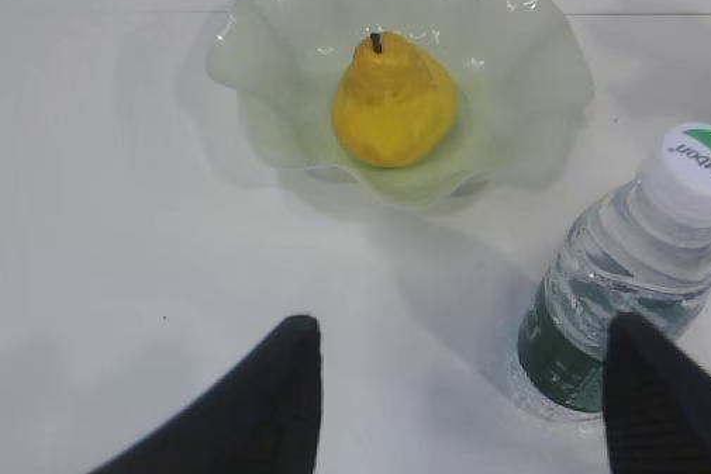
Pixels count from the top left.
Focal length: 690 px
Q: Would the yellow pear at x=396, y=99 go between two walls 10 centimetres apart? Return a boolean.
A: true
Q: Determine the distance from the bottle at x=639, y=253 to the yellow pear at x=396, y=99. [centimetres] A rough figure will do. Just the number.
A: 17
